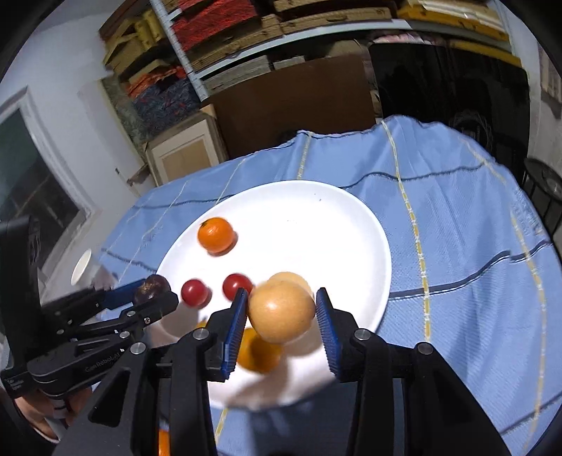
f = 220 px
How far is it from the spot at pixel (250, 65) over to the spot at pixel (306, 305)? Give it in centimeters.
120.9 centimeters
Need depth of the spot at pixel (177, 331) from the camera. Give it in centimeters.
19.5 centimeters
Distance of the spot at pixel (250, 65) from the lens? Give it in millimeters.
847 millimeters
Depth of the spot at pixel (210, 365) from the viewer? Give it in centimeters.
6.2 centimeters
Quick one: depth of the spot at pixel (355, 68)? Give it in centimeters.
72.6 centimeters
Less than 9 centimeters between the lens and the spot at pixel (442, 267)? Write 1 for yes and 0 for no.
0
